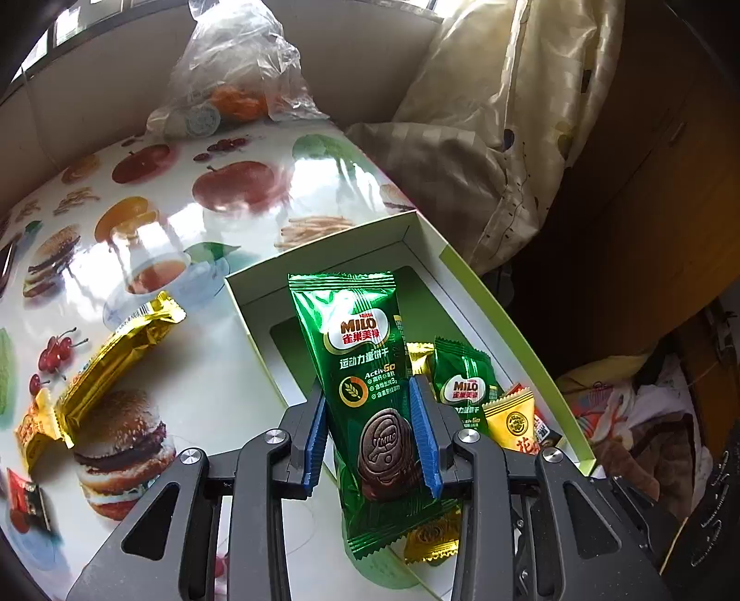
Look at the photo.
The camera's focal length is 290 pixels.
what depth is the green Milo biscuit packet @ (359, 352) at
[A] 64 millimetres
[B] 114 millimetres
[B]
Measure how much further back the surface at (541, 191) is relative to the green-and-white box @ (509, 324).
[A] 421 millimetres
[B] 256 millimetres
[B]
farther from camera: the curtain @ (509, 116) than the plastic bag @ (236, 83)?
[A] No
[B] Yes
[B]
